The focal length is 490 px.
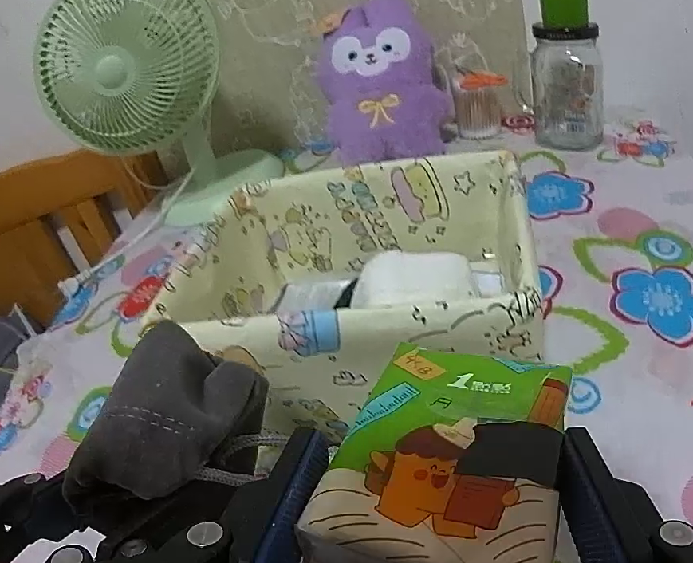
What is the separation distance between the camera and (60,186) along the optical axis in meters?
0.743

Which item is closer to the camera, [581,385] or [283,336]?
[283,336]

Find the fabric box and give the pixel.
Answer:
(429,341)

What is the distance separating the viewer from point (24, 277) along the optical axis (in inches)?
34.99

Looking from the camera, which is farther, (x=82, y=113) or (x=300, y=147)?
(x=300, y=147)

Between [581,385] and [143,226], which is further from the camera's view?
[143,226]

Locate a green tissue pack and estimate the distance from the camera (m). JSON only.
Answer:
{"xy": [445, 477], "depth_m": 0.093}

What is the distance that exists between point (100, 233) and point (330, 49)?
523 millimetres

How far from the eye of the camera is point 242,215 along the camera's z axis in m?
0.342

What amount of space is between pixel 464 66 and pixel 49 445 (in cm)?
62.0

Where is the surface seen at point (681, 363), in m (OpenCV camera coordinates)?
(0.196, 0.047, 0.239)

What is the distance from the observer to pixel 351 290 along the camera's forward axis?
0.325 meters

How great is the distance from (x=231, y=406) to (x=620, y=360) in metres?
0.227

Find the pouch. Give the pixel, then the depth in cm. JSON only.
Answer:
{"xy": [166, 413], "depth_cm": 12.7}

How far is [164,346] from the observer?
0.147m

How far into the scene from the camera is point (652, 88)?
53.9 cm

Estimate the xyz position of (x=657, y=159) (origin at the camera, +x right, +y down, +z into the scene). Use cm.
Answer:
(32.3, -13.8, 43.5)

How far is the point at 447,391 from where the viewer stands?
0.117 metres

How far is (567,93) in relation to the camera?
17.75 inches

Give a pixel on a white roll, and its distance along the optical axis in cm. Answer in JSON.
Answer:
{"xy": [417, 277], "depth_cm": 27.8}
